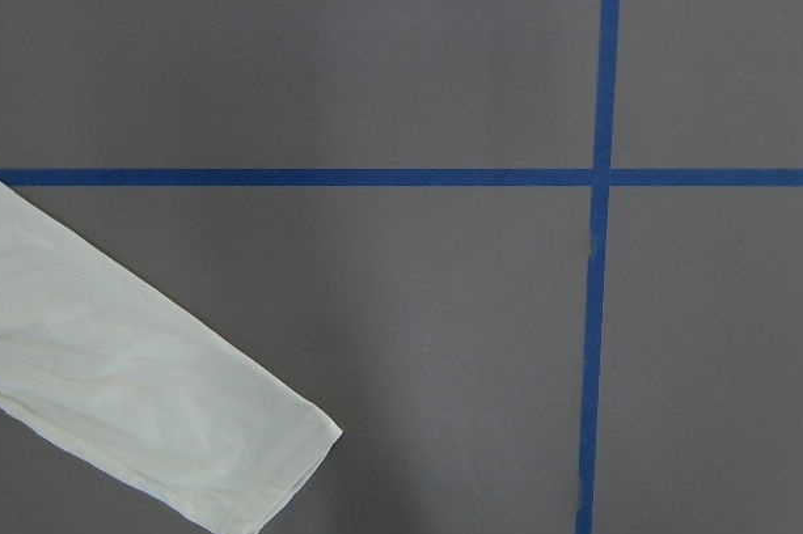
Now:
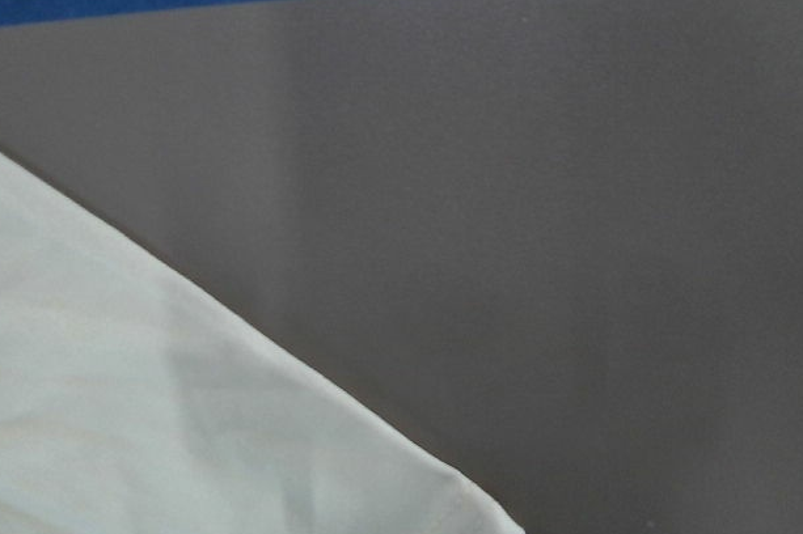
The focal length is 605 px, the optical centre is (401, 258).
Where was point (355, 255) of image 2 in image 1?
[270, 307]
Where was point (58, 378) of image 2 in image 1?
[124, 358]
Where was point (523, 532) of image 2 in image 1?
[341, 430]
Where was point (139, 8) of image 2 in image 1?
[170, 187]
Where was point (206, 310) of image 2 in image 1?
[199, 329]
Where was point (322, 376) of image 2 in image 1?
[253, 360]
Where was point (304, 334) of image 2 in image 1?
[245, 341]
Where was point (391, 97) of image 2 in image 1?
[289, 237]
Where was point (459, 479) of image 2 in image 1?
[314, 407]
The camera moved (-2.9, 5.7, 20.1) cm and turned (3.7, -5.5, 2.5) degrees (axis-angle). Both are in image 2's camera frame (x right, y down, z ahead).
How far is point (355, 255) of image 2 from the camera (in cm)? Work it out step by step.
In image 1: (270, 307)
Lens distortion: small
With the camera's turn undone = (270, 307) rotated by (-3.7, 5.5, -2.5) degrees = (332, 350)
Parallax in y = 350 - 255 = 95 px
Pixels from centre = 350 - 258 = 92 px
Depth = (focal length × move down - pixels from centre × move ahead) / parallax = (605 × 5.7 - 92 × 20.1) / 95 = (3448.5 - 1849.2) / 95 = 1599.3 / 95 = 16.8 cm
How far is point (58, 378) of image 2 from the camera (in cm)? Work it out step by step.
In image 1: (124, 358)
Lens distortion: small
With the camera's turn undone = (124, 358) rotated by (-3.7, 5.5, -2.5) degrees = (194, 405)
Parallax in x = 194 - 58 = 136 px
Pixels from centre = 194 - 401 = -207 px
Depth = (focal length × move right - pixels from centre × move ahead) / parallax = (605 × (-2.9) - (-207) × 20.1) / 136 = (-1754.5 - (-4160.7)) / 136 = 2406.2 / 136 = 17.7 cm
